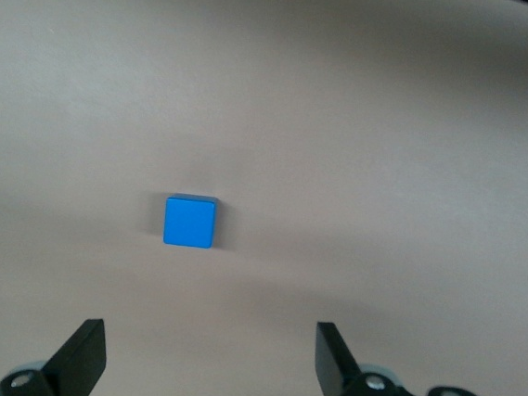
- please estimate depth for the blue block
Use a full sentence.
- Looking through the camera, the blue block is about 368 millimetres away.
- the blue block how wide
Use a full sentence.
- In reality, the blue block is 50 millimetres wide.
